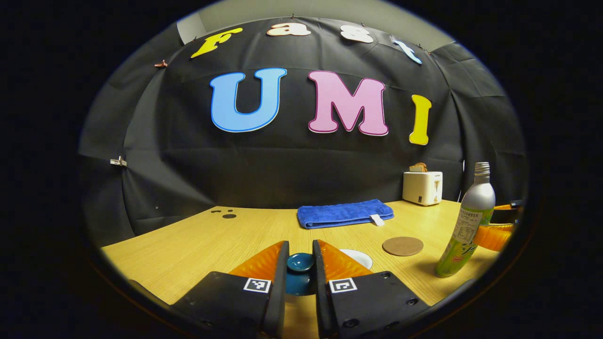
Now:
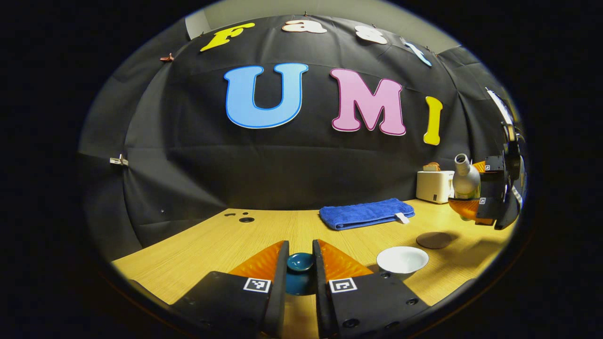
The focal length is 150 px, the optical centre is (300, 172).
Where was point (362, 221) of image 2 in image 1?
[333, 222]
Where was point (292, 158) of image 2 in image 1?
[271, 160]
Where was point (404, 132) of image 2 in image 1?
[386, 132]
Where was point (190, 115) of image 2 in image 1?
[181, 120]
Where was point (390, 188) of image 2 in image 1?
[373, 188]
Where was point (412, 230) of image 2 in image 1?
[383, 233]
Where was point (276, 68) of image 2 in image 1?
[256, 73]
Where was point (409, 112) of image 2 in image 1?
[392, 111]
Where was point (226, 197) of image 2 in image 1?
[214, 196]
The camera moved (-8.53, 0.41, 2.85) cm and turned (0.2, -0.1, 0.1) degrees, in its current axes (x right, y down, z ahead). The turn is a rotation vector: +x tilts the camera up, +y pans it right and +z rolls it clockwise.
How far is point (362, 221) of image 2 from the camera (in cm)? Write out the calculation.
Same point in image 1: (333, 222)
Lens distortion: too large to triangulate
Depth by eye ≈ 42.1 cm
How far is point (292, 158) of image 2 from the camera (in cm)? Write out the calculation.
Same point in image 1: (271, 160)
Lens distortion: small
With the camera's turn undone = (271, 160) rotated by (-0.2, 0.1, -0.1) degrees = (271, 161)
Disparity in x = 271 − 292 = -21 px
Pixels from centre = 271 − 300 = -29 px
Depth = (focal length × move right − pixels from centre × move ahead) / disparity = (150 × (-8.53) − (-29) × 2.85) / (-21) = (-1279.5 − (-82.65)) / (-21) = -1196.85 / (-21) = 57.0 cm
